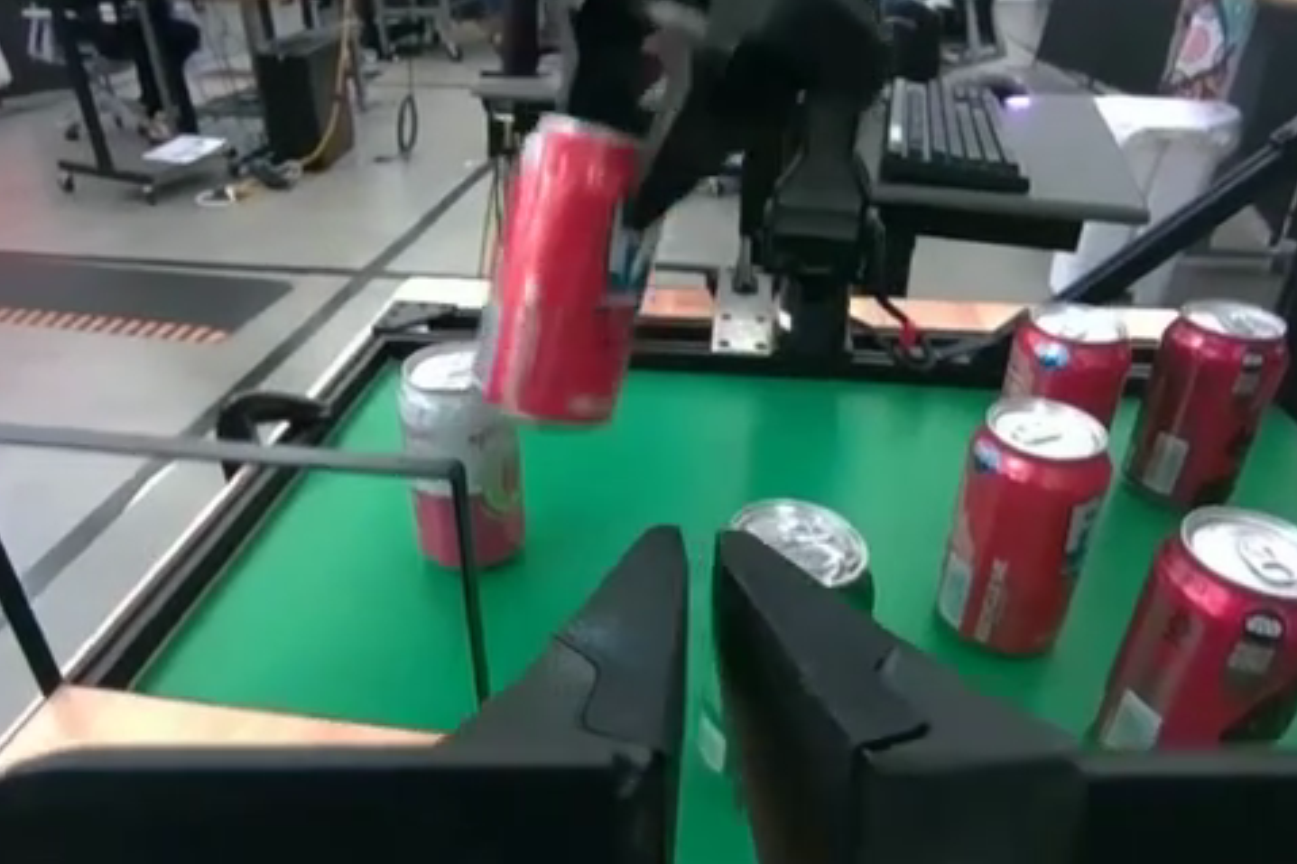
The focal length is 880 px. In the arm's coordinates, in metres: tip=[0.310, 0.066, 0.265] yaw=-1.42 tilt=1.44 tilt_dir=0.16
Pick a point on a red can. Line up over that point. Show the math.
Red can: at (1241, 608)
Spot straight below the gripper: below the picture
Error right in the picture ≈ 0.215 m
Error up in the picture ≈ 0.166 m
Picture right, in the arm's axes = (cos(yaw), sin(yaw)) = (cos(-1.42), sin(-1.42)) = (0.150, -0.989)
Picture up, in the arm's axes = (-sin(yaw), cos(yaw)) = (0.989, 0.150)
Move = error right × picture right + error up × picture up = 0.215 × (0.150, -0.989) + 0.166 × (0.989, 0.150) = (0.196, -0.188) m
New position = tip + move = (0.310, 0.066) + (0.196, -0.188) = (0.506, -0.122) m
Length of the move = √(0.196² + (-0.188)²) = 0.272 m
Lined up before the move (within 0.02 m)? 0.272 ≥ 0.02, so no
